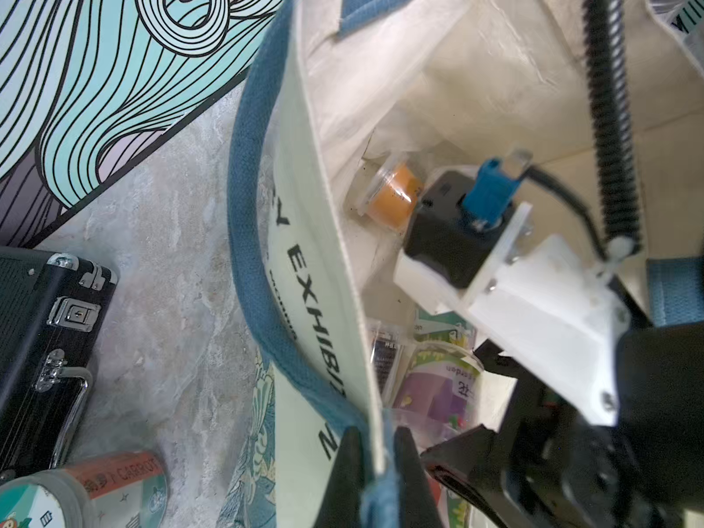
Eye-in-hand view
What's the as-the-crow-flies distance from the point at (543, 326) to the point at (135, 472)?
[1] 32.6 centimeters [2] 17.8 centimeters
1
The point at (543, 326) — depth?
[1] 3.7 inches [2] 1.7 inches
1
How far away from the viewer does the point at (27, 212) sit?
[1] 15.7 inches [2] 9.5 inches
1
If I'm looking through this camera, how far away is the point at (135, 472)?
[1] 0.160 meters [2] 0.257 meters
2
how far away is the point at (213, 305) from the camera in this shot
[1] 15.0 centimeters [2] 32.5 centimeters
2
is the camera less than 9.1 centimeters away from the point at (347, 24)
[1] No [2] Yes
1
